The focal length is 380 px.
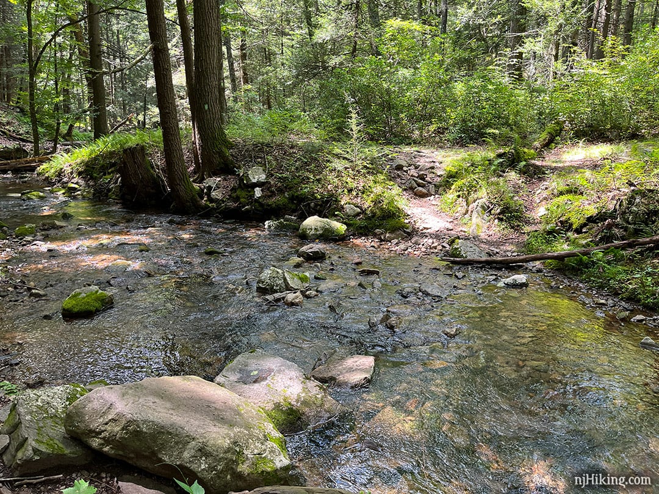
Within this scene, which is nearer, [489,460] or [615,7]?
[489,460]

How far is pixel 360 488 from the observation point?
246 centimetres

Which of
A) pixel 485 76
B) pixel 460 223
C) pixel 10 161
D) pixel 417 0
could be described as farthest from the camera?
pixel 417 0

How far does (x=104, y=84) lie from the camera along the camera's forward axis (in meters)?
15.6

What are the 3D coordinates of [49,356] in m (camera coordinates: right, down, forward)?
(-2.79, 1.09, 3.76)

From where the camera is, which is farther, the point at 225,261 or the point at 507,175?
the point at 507,175

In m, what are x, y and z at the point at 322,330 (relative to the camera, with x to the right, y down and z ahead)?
(-0.08, 1.02, 4.57)

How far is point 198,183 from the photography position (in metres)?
10.3

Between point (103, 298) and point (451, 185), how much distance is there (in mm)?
7584

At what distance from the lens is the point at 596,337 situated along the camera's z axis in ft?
14.0

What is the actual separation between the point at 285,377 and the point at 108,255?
5.12m

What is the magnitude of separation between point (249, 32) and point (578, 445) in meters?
19.3

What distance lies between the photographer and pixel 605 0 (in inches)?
536

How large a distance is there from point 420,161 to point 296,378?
27.4 feet

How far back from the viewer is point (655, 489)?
2.44 metres

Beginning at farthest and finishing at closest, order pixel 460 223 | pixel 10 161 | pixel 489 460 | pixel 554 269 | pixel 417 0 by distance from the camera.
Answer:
pixel 417 0 → pixel 10 161 → pixel 460 223 → pixel 554 269 → pixel 489 460

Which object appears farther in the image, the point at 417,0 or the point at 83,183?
the point at 417,0

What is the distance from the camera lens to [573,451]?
2766 mm

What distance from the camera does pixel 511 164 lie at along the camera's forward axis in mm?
9055

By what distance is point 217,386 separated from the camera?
274cm

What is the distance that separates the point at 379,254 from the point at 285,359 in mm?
3881

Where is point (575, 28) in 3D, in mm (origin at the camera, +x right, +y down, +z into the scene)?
(10034, -8915, 15375)

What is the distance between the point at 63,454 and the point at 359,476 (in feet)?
5.88
